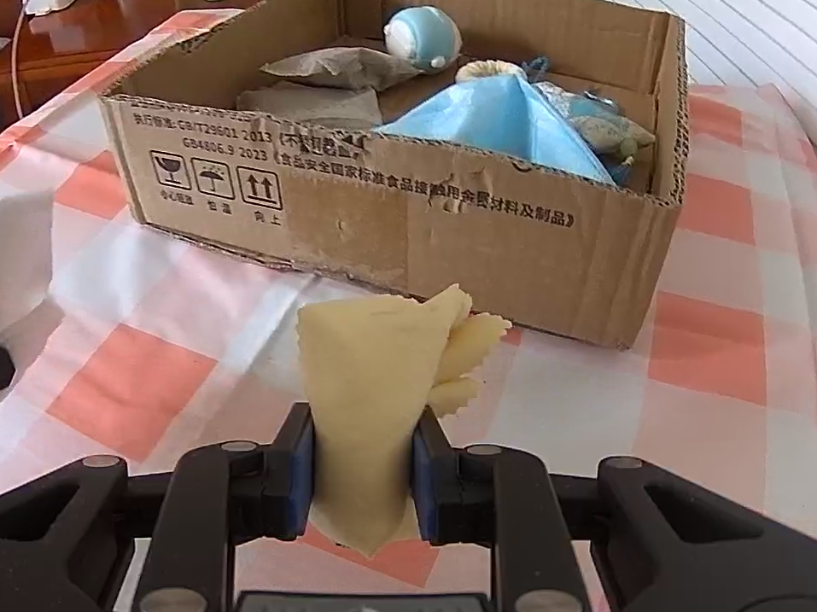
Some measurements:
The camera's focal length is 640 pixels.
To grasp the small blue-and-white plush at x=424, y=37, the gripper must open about 5 cm.
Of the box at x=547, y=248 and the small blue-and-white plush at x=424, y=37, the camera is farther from the small blue-and-white plush.
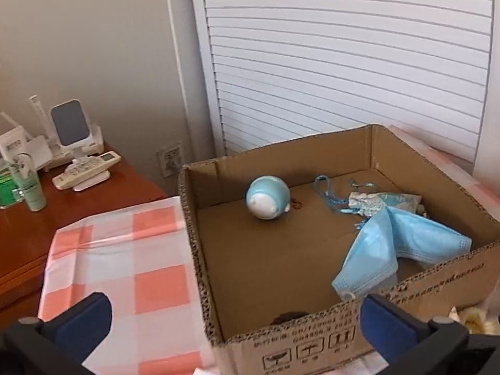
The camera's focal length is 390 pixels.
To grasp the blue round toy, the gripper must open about 5 cm.
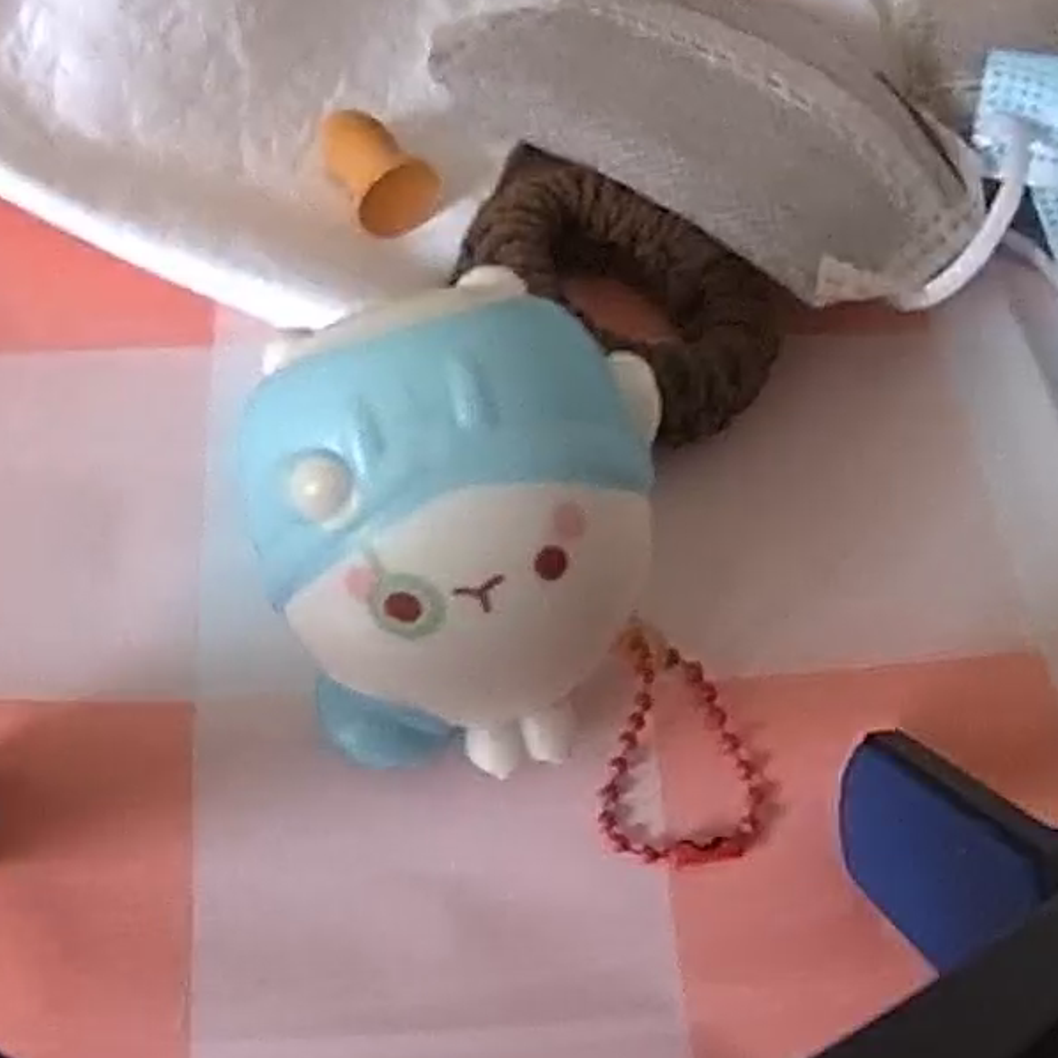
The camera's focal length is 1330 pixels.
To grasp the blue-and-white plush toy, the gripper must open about 4 cm.
